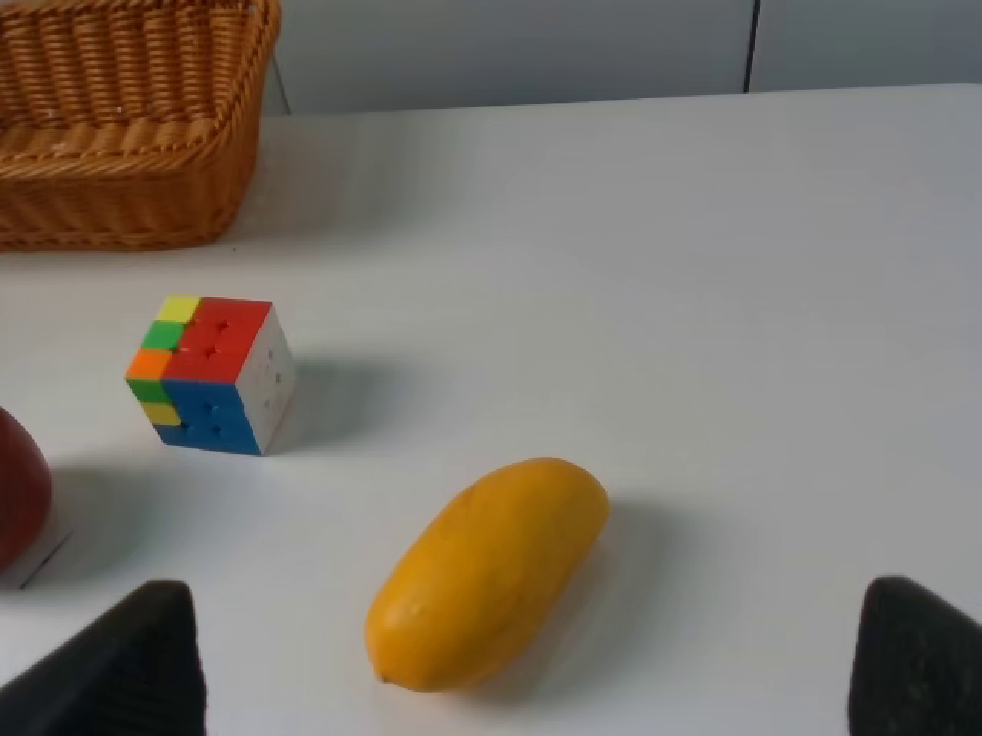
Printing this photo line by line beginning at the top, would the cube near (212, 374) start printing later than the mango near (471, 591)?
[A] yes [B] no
[B] no
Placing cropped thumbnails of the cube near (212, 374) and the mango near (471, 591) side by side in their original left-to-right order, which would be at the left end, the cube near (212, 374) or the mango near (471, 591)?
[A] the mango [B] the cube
[B] the cube
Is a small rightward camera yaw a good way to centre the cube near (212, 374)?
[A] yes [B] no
[B] no
